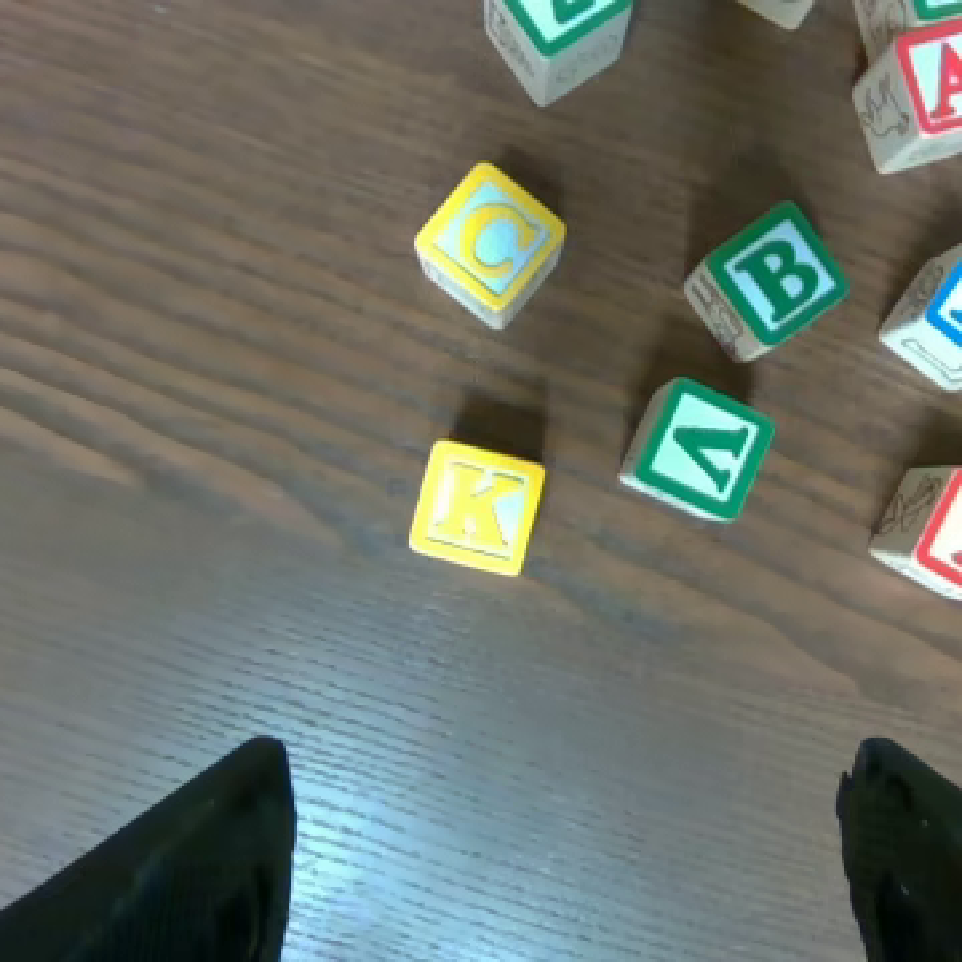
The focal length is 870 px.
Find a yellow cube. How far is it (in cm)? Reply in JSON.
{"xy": [482, 490], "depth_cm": 22.5}
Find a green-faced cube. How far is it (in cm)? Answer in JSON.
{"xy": [701, 442], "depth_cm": 23.0}
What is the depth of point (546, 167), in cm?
25.8
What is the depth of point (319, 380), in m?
0.253
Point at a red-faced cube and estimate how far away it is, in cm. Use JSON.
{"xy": [957, 538], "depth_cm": 23.5}
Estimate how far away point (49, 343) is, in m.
0.248
